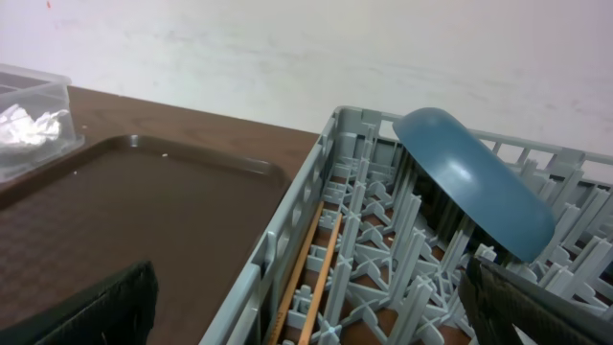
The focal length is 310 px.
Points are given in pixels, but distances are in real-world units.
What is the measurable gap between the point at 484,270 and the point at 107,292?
9.5cm

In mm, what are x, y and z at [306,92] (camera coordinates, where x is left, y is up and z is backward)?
(-5, 151, -596)

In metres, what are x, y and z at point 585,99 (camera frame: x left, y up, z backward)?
(-0.460, 0.118, -0.502)

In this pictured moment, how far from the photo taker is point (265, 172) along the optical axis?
46.9 centimetres

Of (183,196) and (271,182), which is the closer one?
(183,196)

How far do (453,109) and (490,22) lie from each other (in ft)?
0.472

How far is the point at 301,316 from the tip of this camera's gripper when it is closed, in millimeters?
182

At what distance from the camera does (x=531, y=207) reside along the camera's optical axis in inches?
10.54

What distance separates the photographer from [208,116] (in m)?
0.643

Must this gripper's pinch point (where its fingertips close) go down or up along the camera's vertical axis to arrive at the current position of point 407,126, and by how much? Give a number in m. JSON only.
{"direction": "up", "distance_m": 0.082}

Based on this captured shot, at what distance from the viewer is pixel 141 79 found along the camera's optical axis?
2.176 ft

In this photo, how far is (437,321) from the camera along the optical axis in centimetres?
26.9

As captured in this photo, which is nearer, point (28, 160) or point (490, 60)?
point (28, 160)

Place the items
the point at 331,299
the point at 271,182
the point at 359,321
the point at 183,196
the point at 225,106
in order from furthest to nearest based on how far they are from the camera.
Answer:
the point at 225,106
the point at 271,182
the point at 183,196
the point at 359,321
the point at 331,299

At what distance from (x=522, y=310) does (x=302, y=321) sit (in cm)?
21.4

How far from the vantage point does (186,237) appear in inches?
13.29

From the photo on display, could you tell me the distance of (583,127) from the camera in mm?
520

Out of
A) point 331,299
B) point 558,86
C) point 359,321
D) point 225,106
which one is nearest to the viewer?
point 331,299

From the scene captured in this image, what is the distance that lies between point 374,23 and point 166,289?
491 mm

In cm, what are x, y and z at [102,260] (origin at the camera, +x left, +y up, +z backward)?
(19.5, -8.6, -29.9)

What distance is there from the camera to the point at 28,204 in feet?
1.165

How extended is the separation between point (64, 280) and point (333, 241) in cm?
25.5

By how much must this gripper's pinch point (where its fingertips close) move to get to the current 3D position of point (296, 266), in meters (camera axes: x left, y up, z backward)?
(0.007, -0.057, -0.205)

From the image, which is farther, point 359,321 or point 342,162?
point 342,162

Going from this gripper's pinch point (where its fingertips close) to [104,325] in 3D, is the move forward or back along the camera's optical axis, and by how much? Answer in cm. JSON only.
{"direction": "back", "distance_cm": 2.5}

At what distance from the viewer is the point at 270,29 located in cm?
55.8

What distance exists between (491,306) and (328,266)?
23.8cm
